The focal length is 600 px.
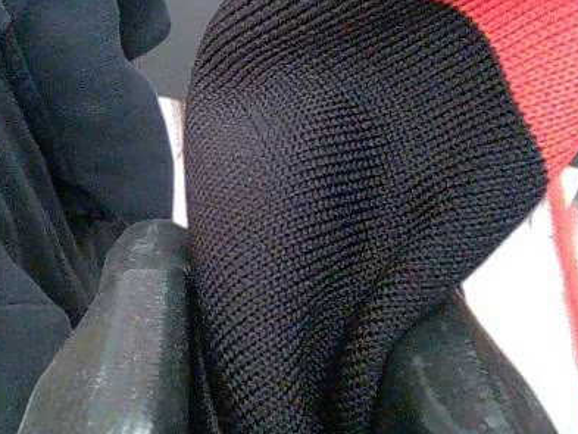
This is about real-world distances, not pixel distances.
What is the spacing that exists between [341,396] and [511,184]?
0.095 ft

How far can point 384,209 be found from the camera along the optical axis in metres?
0.065

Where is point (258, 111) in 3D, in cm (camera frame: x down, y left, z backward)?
(-1.2, 0.4, -6.7)

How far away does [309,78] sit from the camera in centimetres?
6.6

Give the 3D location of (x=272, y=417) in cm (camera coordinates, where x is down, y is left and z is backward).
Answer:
(2.1, 0.2, -6.1)

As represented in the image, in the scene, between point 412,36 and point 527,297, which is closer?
point 412,36

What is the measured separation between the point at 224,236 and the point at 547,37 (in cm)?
3.9

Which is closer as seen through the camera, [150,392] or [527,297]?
[150,392]

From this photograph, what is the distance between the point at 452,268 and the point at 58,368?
43 millimetres

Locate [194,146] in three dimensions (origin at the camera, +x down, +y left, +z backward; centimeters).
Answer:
(-0.9, 1.1, -7.1)

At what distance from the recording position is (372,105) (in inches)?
2.59

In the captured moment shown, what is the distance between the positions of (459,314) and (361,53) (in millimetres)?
30

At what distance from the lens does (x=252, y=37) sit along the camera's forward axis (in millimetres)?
67

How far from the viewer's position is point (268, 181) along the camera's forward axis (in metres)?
0.064

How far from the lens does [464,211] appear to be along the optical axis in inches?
2.57

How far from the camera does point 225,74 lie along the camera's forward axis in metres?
0.069

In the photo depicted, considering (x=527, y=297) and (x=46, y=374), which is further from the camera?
(x=527, y=297)

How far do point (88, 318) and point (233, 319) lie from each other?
0.016 metres

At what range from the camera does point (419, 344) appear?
0.208ft

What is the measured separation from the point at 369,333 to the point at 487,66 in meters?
0.031

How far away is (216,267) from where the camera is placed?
0.065 metres
